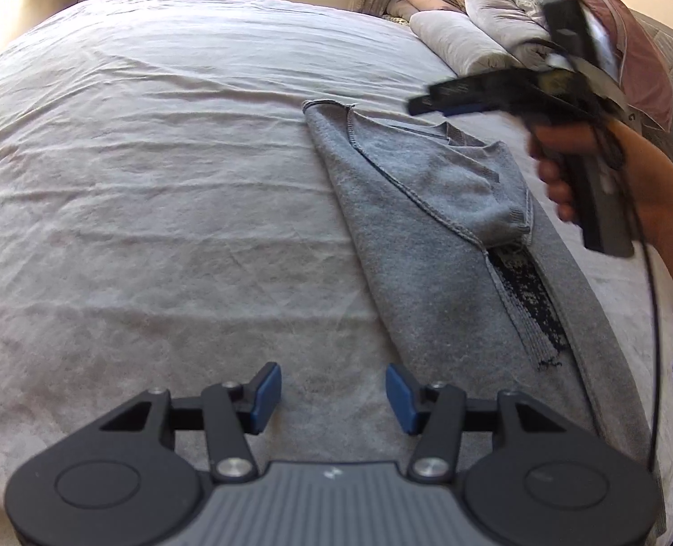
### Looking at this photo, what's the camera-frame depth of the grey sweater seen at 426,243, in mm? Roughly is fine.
246

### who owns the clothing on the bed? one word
Unknown

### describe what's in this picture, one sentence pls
A grey garment lies on a light sheet-covered bed, with a hand holding a black cabled device over it, pillows at the back and a gripper with blue-tipped fingers at the bottom edge.

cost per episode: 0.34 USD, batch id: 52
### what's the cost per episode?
0.34 USD

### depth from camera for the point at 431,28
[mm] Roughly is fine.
818

